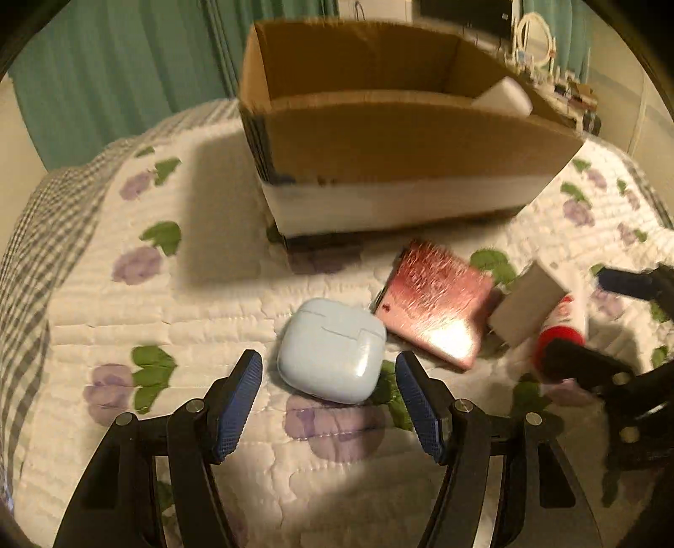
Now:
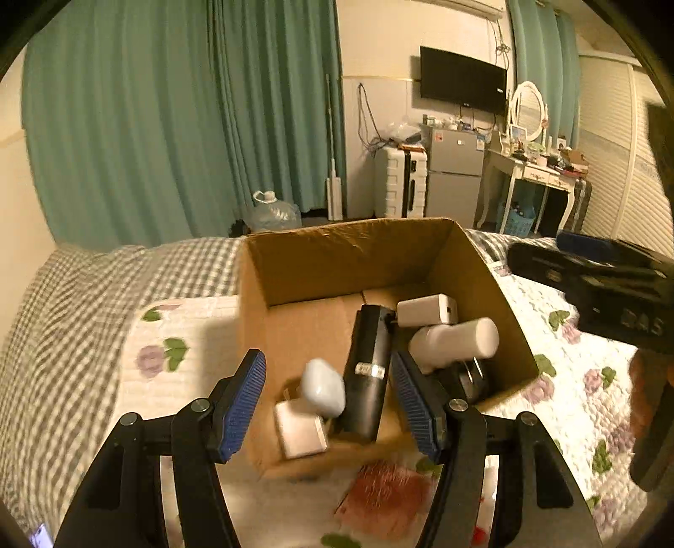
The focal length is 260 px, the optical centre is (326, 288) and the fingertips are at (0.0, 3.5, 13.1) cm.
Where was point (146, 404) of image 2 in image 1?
[127, 226]
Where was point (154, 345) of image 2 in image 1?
[143, 172]
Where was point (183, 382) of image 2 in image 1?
[171, 192]
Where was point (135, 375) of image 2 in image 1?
[118, 203]
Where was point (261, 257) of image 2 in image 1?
[267, 46]
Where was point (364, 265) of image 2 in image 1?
[375, 67]
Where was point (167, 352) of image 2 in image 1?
[156, 172]
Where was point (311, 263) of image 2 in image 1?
[320, 56]
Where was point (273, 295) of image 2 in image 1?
[277, 87]
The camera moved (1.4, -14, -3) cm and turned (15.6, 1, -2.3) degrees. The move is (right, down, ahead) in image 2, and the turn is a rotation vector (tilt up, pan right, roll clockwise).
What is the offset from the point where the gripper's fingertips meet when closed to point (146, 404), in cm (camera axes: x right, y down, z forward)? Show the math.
In image 1: (127, 226)
Lens distortion: too large to triangulate
Estimated depth: about 21.1 cm
Right of the camera: about -19.6 cm
Down from the camera: about 12.7 cm
From the fingertips = (right, down, depth) - fingertips = (-19.6, 12.7, 21.1) - (0.0, 3.5, 13.1) = (-19.6, 9.2, 8.0) cm
Between the fingers? no
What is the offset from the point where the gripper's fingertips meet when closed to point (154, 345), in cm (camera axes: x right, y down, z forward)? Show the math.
In image 1: (143, 172)
Lens distortion: too large to triangulate
Estimated depth: about 25.7 cm
Right of the camera: about -20.8 cm
Down from the camera: about 6.8 cm
From the fingertips = (right, down, depth) - fingertips = (-20.8, 6.8, 25.7) - (0.0, 3.5, 13.1) = (-20.8, 3.3, 12.6) cm
Between the fingers? no
